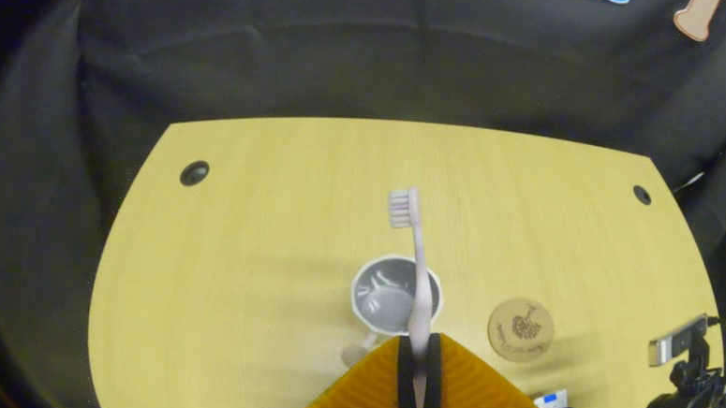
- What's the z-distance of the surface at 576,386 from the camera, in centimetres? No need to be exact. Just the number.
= 26
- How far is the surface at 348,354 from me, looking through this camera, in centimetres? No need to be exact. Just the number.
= 33
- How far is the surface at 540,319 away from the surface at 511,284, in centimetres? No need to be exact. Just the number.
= 7
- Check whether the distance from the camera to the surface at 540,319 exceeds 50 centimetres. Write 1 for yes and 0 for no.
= 0
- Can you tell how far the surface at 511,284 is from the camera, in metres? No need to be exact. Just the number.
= 0.37
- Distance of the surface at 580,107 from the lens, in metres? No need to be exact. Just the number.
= 0.56
